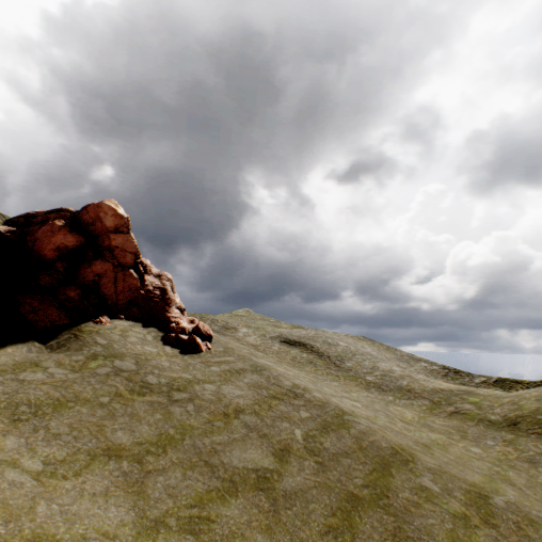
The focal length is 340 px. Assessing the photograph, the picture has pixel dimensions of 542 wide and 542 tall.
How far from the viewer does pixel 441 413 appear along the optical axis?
2803 cm

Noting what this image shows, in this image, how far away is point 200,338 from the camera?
23.1 m

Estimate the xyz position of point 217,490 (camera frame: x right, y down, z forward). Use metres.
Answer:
(-1.81, 7.44, 10.95)

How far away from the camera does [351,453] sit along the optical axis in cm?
1431

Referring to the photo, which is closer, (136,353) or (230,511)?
(230,511)

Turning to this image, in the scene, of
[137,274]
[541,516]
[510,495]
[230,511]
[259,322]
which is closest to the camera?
[230,511]

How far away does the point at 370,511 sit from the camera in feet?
37.3

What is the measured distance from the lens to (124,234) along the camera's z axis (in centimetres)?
2373

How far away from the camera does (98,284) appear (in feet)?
73.6

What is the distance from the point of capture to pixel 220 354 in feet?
72.2

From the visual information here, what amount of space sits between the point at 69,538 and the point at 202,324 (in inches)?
637

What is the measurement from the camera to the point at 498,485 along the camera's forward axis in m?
15.3

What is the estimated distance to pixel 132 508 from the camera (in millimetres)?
9351

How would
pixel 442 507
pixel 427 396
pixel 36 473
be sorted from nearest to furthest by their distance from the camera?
pixel 36 473 < pixel 442 507 < pixel 427 396

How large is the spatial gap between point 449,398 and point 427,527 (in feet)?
73.4

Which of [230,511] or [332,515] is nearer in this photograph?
[230,511]

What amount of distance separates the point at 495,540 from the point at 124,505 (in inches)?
498

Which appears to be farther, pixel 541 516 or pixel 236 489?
pixel 541 516

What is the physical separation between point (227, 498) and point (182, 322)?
46.6ft

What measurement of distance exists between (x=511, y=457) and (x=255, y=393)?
17.2 metres

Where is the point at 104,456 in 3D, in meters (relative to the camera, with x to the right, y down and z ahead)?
(-5.57, 6.24, 10.98)

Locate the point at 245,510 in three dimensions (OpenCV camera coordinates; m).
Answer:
(-0.81, 7.77, 10.41)

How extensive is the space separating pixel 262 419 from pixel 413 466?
6.94 metres
